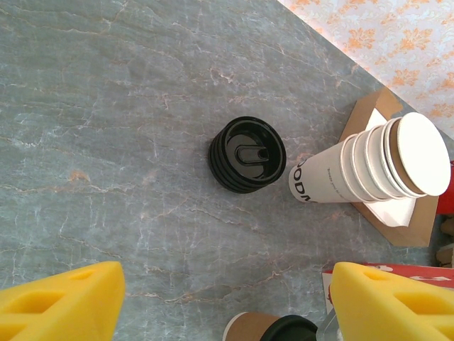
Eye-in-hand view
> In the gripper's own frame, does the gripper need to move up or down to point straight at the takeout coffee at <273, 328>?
down
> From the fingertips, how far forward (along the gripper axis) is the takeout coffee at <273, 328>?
100 mm
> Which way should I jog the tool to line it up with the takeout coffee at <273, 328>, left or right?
right
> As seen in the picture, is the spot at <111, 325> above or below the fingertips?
below
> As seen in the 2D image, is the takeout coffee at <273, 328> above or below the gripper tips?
below
